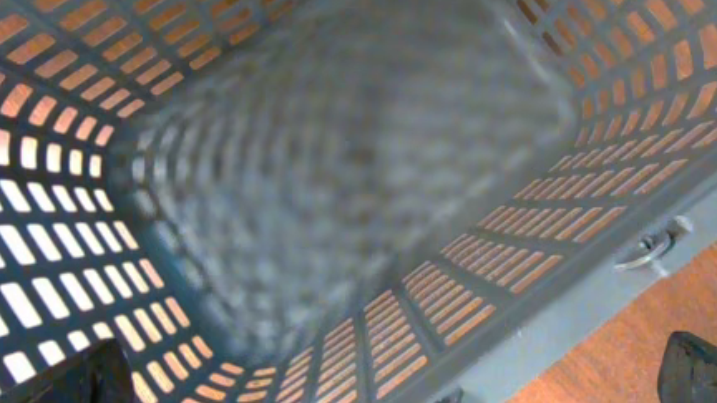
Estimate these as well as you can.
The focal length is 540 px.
> What is the true 3D distance from pixel (420, 236) to pixel (442, 184)?
around 4.6 cm
> Work out how far pixel (420, 236) is from the camera's viewpoint.
around 44.6 cm
> Does pixel (425, 10) appear deeper in the image than pixel (404, 332)?
yes
> Which lies at the greater depth: pixel (52, 27) or pixel (442, 184)?
pixel (442, 184)
> Say how far pixel (336, 330) is from pixel (425, 10).
around 27.7 cm
> Give me the range from the camera to pixel (435, 68).
around 45.3 cm
> Checking: how far is pixel (336, 330) from my camera right now?
around 41.8 cm
